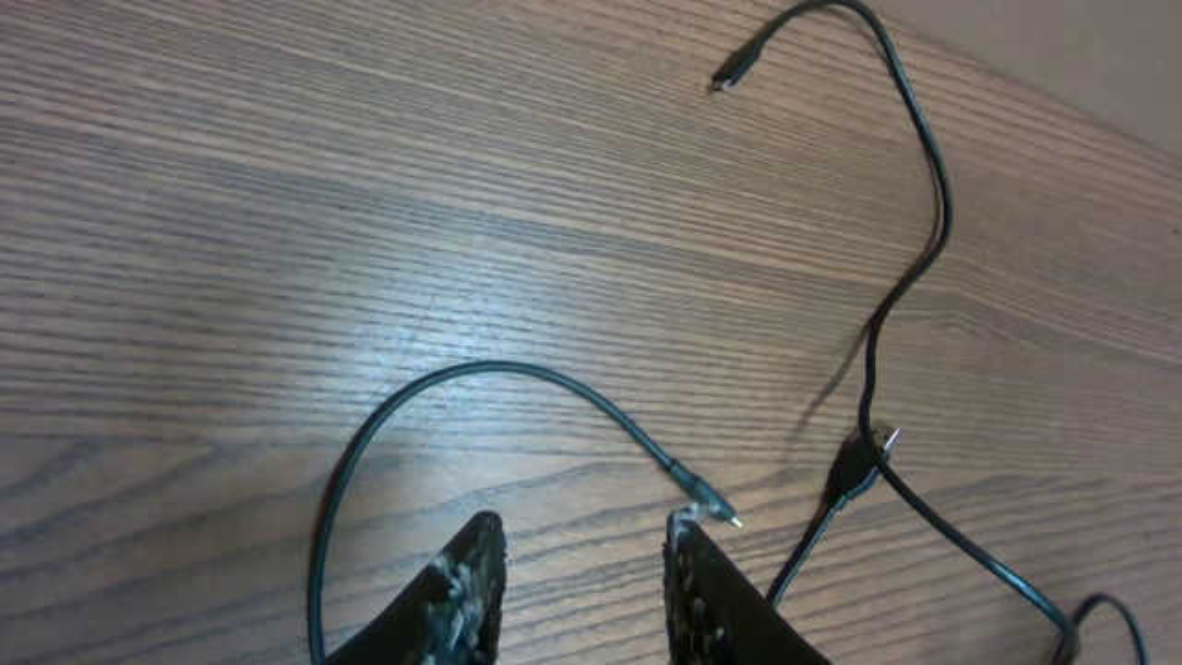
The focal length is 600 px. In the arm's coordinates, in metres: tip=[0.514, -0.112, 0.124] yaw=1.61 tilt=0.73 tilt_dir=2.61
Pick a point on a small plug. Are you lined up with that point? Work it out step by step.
Small plug: pixel (695, 486)
Going straight down, the gripper lands at: (430, 476)
Offset right in the picture: about 0.109 m
Offset up in the picture: about -0.007 m
Picture right, in the arm's axes = (cos(yaw), sin(yaw)) = (cos(1.61), sin(1.61)) = (-0.039, 0.999)
Picture up, in the arm's axes = (-sin(yaw), cos(yaw)) = (-0.999, -0.039)
Move = offset right * picture right + offset up * picture up = 0.109 * (-0.039, 0.999) + (-0.007) * (-0.999, -0.039) = (0.003, 0.109) m
Target = tip + move = (0.514, -0.112) + (0.003, 0.109) = (0.517, -0.003) m
Distance to move = sqrt(0.003^2 + 0.109^2) = 0.109 m
Lined up (within 0.02 m)? 0.109 >= 0.02, so no
